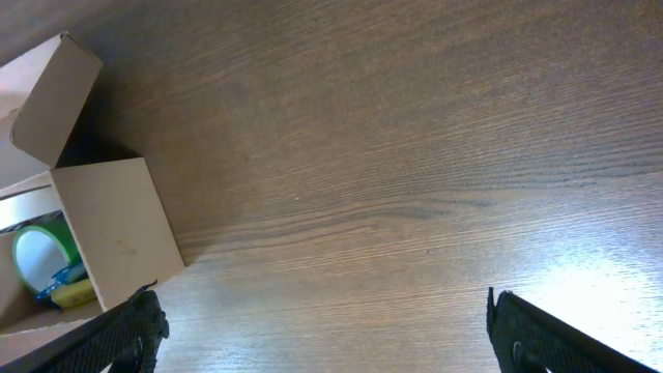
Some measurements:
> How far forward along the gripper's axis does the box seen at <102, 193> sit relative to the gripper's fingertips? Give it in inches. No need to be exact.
8
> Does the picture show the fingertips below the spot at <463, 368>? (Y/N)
N.
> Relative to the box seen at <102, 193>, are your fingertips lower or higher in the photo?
Lower.
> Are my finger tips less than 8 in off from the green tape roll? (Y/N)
N.
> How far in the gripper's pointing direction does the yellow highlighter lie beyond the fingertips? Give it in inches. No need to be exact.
8
